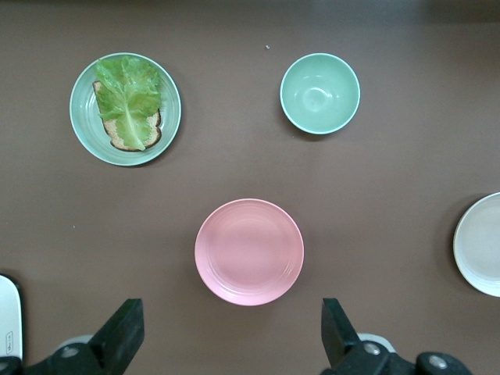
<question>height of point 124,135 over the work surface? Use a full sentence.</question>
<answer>Relative to the work surface, the height of point 124,135 is 3.4 centimetres.</answer>
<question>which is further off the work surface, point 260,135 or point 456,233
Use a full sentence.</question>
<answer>Of point 260,135 and point 456,233, point 456,233 is higher.</answer>
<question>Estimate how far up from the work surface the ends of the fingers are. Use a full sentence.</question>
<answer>To bring its tips level with the work surface, the hand must descend 40.7 centimetres.</answer>
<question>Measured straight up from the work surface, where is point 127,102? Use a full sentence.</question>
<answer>Measured up from the work surface, point 127,102 is at 3.2 centimetres.</answer>
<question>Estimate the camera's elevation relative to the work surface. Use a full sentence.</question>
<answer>The camera is 56.7 centimetres above the work surface.</answer>
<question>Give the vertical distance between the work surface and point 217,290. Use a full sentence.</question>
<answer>Point 217,290 is 1.9 centimetres above the work surface.</answer>
